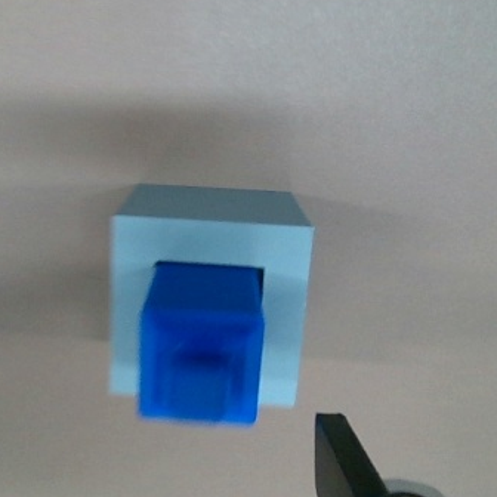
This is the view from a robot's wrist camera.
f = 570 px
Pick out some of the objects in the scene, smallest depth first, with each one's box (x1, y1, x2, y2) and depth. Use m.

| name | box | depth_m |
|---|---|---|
| blue block | [139, 262, 263, 425] | 0.210 |
| light blue box | [109, 185, 314, 407] | 0.253 |

